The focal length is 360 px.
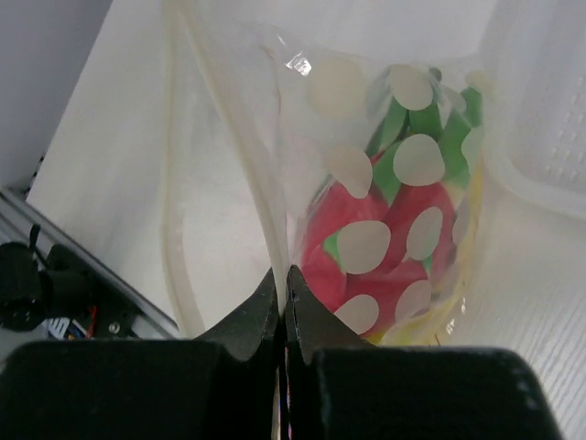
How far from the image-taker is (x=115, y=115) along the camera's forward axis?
0.539 meters

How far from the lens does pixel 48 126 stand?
648 mm

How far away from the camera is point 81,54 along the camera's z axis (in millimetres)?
650

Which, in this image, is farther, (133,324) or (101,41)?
(101,41)

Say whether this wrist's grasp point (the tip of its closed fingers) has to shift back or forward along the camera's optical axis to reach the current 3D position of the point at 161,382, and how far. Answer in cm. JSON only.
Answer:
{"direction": "back", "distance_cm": 11.7}

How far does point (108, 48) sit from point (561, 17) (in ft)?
1.974

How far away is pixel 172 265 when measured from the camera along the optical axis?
0.453 metres

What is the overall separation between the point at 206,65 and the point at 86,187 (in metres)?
0.263

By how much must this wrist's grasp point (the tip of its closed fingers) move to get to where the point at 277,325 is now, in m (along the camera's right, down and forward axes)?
(0.000, 0.005, -0.062)

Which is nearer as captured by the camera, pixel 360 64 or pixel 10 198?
pixel 360 64

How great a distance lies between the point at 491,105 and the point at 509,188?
78 millimetres

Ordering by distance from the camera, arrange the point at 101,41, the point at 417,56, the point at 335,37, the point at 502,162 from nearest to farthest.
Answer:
the point at 502,162 < the point at 417,56 < the point at 335,37 < the point at 101,41

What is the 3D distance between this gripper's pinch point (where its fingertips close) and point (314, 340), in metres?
0.074

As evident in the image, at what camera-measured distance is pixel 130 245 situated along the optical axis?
487 millimetres

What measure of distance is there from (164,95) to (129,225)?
0.188 m

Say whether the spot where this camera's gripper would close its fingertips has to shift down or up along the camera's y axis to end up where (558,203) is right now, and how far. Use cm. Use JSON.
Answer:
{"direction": "up", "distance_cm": 3.7}

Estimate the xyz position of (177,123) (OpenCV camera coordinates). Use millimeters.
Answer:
(-158, -136, 488)

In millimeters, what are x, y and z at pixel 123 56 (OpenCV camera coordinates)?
(-265, -260, 553)

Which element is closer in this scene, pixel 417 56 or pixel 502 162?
pixel 502 162

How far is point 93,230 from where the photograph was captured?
1.710 ft

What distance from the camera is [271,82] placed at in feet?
1.401

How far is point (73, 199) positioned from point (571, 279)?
0.629 meters

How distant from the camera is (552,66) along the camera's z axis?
1.012 ft

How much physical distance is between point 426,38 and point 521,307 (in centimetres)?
27.0

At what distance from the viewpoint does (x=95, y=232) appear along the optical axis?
0.519 metres

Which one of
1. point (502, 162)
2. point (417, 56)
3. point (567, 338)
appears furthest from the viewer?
point (417, 56)

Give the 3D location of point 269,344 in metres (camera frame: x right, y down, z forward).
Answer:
(-0.005, 0.025, 0.075)
